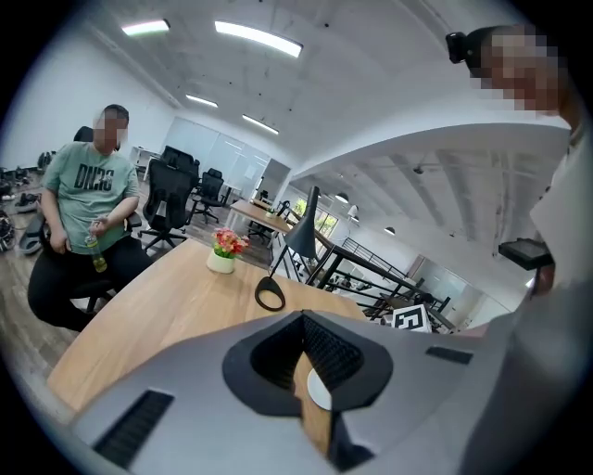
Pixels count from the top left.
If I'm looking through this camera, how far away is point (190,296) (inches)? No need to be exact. 15 in
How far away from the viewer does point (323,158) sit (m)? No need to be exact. 2.67 m
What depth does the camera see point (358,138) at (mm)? 1639 mm
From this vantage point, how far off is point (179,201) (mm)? 1167 mm
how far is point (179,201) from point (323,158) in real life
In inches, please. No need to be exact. 105 in
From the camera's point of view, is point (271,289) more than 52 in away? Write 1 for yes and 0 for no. 0
